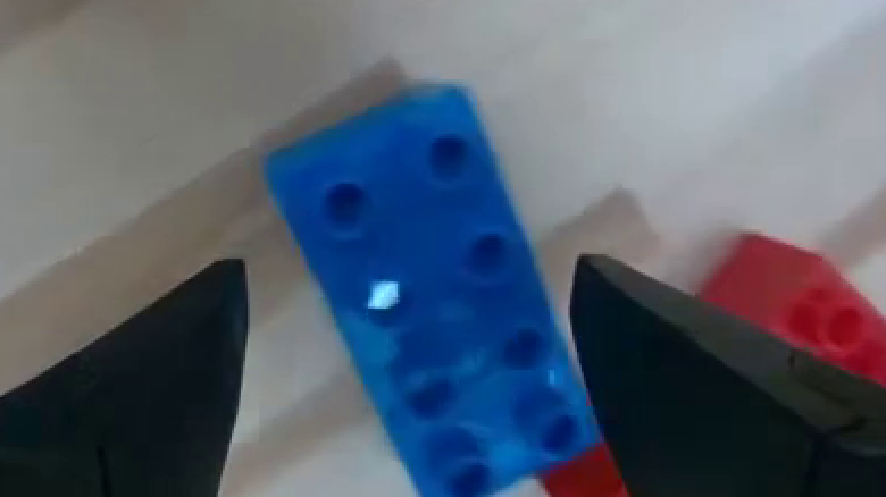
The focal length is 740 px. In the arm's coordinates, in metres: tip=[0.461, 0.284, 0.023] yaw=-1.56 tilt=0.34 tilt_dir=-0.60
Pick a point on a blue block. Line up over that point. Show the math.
Blue block: at (441, 321)
Where the gripper would land: (412, 290)
Gap right in the picture ≈ 0.004 m
Gap up in the picture ≈ -0.004 m
Picture right, in the arm's axes = (cos(yaw), sin(yaw)) = (cos(-1.56), sin(-1.56)) = (0.011, -1.000)
Picture up, in the arm's axes = (-sin(yaw), cos(yaw)) = (1.000, 0.011)
Move = gap right × picture right + gap up × picture up = 0.004 × (0.011, -1.000) + (-0.004) × (1.000, 0.011) = (-0.004, -0.004) m
New position = tip + move = (0.461, 0.284) + (-0.004, -0.004) = (0.457, 0.280) m
Length of the move = √((-0.004)² + (-0.004)²) = 0.006 m
Lined up to begin with (within 0.02 m)? 0.006 < 0.02, so yes
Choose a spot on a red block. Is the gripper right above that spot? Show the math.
Red block: at (809, 321)
Where the gripper would land: (412, 290)
Gap right in the picture ≈ 0.070 m
Gap up in the picture ≈ -0.008 m
Picture right, in the arm's axes = (cos(yaw), sin(yaw)) = (cos(-1.56), sin(-1.56)) = (0.011, -1.000)
Picture up, in the arm's axes = (-sin(yaw), cos(yaw)) = (1.000, 0.011)
Move = gap right × picture right + gap up × picture up = 0.070 × (0.011, -1.000) + (-0.008) × (1.000, 0.011) = (-0.007, -0.070) m
New position = tip + move = (0.461, 0.284) + (-0.007, -0.070) = (0.454, 0.214) m
Length of the move = √((-0.007)² + (-0.070)²) = 0.070 m
Lined up (within 0.02 m)? 0.070 ≥ 0.02, so no
